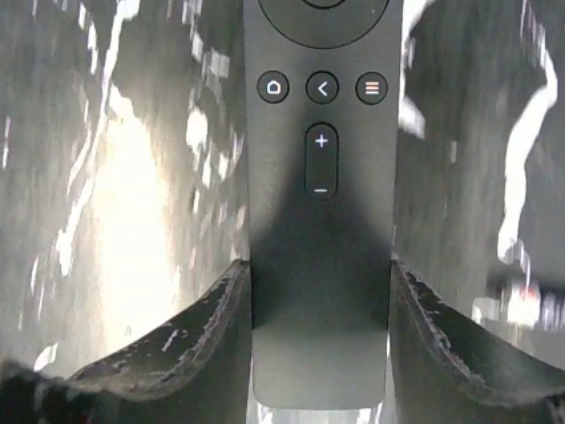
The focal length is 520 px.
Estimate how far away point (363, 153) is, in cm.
13.0
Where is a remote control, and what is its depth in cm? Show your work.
Position in the image: (323, 150)
Endpoints: (247, 146), (395, 146)
Size in pixels = 395 − 247 = 148 px
Actual size ≈ 3.7 cm
Distance = focal length × actual size / size in pixels = 520 × 3.7 / 148 = 13.0 cm
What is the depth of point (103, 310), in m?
0.16
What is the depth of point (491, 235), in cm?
15.6
